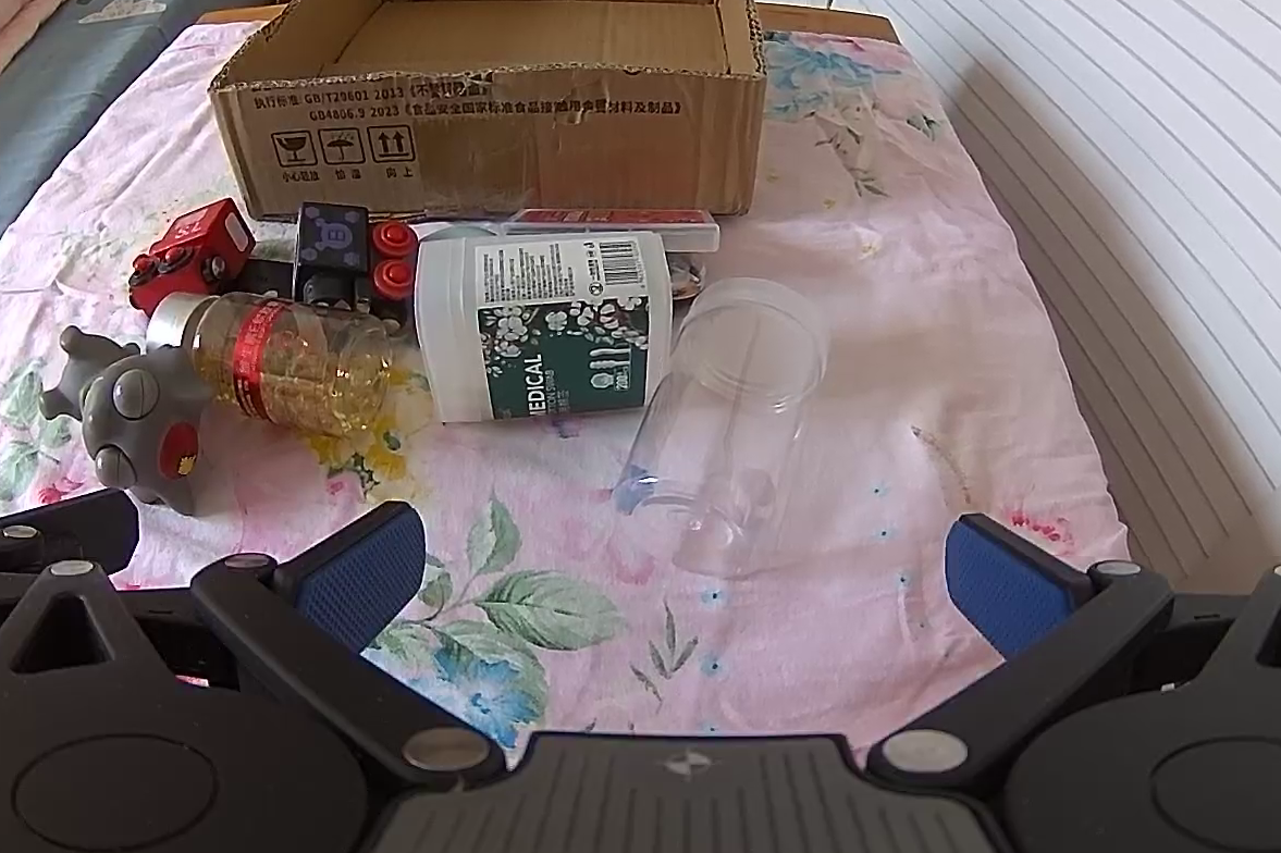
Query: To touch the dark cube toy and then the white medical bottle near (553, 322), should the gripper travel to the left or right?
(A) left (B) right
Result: B
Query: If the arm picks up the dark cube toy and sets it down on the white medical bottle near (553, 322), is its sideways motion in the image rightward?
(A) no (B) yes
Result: B
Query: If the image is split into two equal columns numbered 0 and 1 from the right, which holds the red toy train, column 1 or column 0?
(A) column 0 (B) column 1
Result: B
